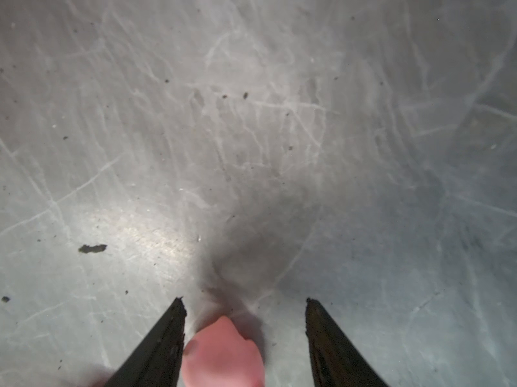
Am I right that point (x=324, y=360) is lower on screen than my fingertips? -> Yes.
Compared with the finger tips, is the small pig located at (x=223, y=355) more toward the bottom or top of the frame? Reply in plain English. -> The small pig located at (x=223, y=355) is closer to the bottom edge than the finger tips.
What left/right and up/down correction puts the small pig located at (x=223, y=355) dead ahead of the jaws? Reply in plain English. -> 0.9 cm left and 2.4 cm down should do it.
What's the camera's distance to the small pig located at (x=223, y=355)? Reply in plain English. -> Maybe 10.1 cm.
